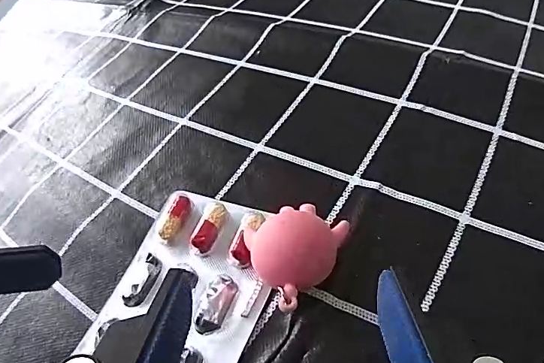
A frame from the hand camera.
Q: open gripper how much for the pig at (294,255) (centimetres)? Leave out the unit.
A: 2.9
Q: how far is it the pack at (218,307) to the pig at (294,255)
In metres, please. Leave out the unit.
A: 0.035
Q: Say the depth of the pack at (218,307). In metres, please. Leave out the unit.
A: 0.155
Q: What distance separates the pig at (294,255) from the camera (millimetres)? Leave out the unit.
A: 146
